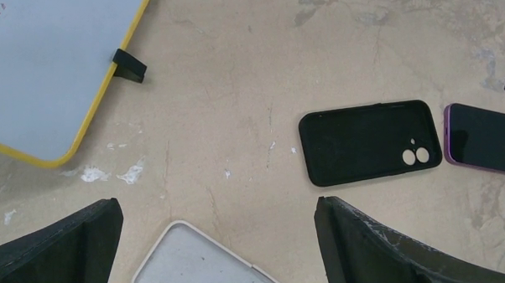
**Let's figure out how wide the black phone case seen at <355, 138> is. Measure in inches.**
Around 3.0 inches, I'd say.

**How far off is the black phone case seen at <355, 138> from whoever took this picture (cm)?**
Estimated at 37.4 centimetres.

